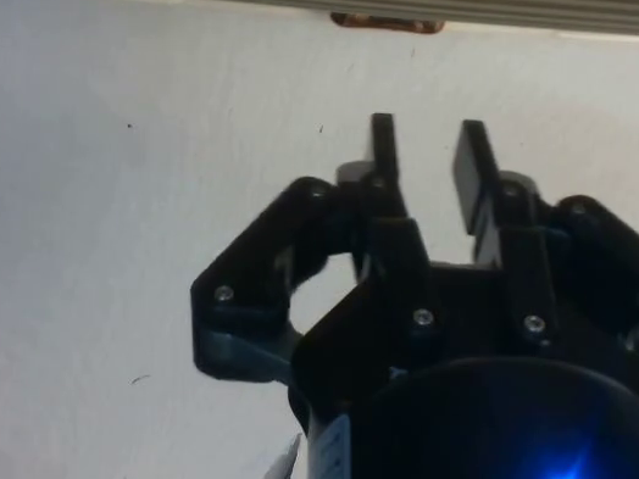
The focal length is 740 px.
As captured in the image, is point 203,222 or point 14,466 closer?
point 203,222

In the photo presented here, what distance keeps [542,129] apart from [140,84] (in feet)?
0.846

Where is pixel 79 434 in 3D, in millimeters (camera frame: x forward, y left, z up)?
(600, 194, -158)

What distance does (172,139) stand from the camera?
0.462 meters

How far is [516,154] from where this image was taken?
1.646ft

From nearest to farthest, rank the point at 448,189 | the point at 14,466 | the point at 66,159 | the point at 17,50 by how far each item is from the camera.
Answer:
the point at 17,50 < the point at 66,159 < the point at 448,189 < the point at 14,466

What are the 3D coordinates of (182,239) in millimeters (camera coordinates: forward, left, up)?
(505, 93, 0)

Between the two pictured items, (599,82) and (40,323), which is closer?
(599,82)

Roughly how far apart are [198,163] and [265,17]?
4.01 inches

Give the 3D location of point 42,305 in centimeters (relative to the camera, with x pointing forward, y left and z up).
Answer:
(51.9, 19.4, -4.6)

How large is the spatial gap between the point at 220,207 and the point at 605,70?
0.858 ft

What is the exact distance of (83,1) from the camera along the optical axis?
1.346 ft

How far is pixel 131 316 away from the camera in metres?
0.536

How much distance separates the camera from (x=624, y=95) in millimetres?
488

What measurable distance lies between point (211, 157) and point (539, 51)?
0.213m

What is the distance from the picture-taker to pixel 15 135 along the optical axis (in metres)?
0.447

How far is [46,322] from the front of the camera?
0.529 meters

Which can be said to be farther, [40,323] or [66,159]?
[40,323]

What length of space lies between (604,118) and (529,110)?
0.053 meters

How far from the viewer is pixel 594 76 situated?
1.565ft

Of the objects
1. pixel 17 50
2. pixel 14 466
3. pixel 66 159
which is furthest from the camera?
pixel 14 466

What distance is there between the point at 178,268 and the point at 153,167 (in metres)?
0.082

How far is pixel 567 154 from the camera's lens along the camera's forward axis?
0.508 metres
